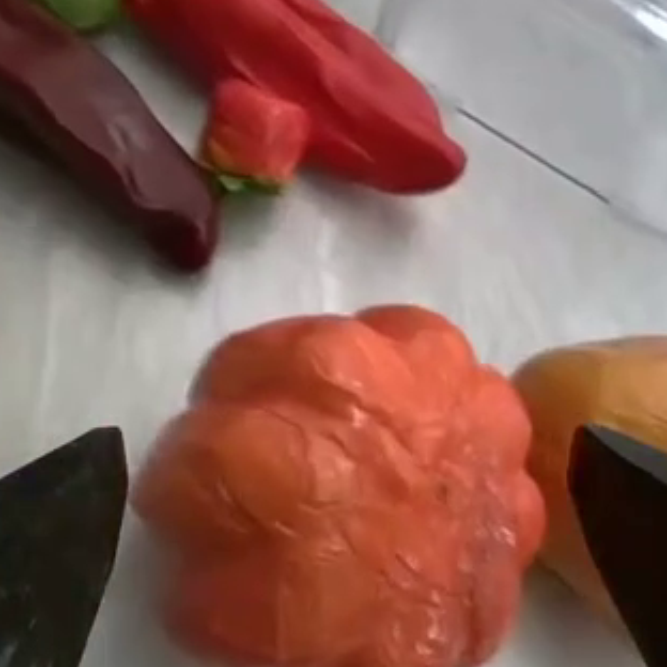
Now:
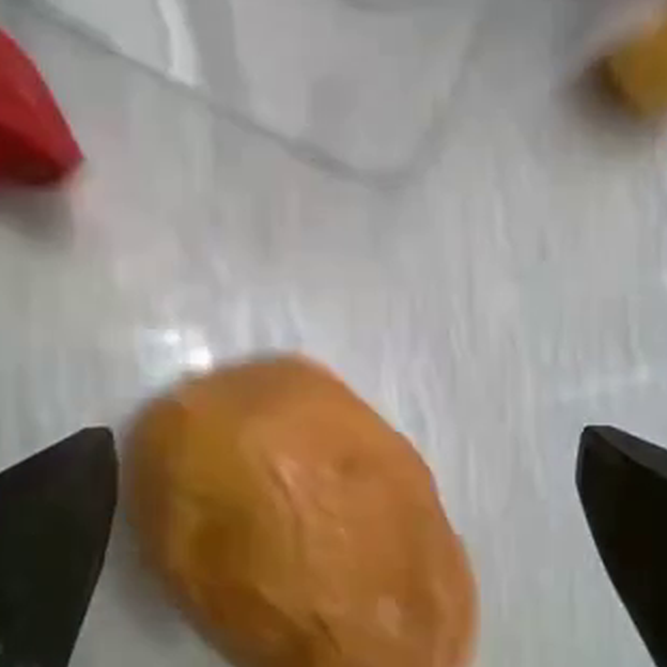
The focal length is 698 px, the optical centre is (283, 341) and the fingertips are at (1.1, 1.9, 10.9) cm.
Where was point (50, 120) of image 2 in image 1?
[444, 137]
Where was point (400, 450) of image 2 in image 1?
out of view
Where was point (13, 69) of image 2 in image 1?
[418, 99]
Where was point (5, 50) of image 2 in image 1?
[411, 85]
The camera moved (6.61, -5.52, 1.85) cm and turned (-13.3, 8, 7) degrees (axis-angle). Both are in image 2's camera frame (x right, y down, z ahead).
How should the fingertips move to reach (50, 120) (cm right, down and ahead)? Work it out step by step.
In image 1: (444, 137)
Lens distortion: small
Corrected for the turn = (444, 137) rotated by (13.3, -8, -7) degrees = (317, -63)
Disparity in x = 317 − 50 = 267 px
Pixels from centre = 317 − 283 = 34 px
Depth = (focal length × move right − pixels from centre × move ahead) / disparity = (698 × 6.61 − 34 × 1.85) / 267 = (4613.78 − 62.9) / 267 = 4550.88 / 267 = 17.0 cm
Right of the camera = (x − centre x) × depth / focal length = (50 − 283) × 17.0 / 698 = -5.7 cm
Down from the camera = (y − centre y) × depth / focal length = (120 − 341) × 17.0 / 698 = -5.4 cm
From the fingertips = (right, down, depth) − fingertips = (-5.7, -5.4, 17.0) − (1.1, 1.9, 10.9) = (-6.8, -7.3, 6.1) cm
Would closing now pinch that exact spot? no
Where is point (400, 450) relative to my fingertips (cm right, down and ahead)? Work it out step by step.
In image 1: out of view, so can't triangulate
Depth by eye ≈ 14.8 cm
Right of the camera = (x − centre x) × depth / focal length = (400 − 283) × 14.8 / 698 = 2.5 cm
Down from the camera = (y − centre y) × depth / focal length = (450 − 341) × 14.8 / 698 = 2.3 cm
From the fingertips = (right, down, depth) − fingertips = (2.5, 2.3, 14.8) − (1.1, 1.9, 10.9) = (1.4, 0.4, 3.9) cm
Would closing now pinch that exact spot? no
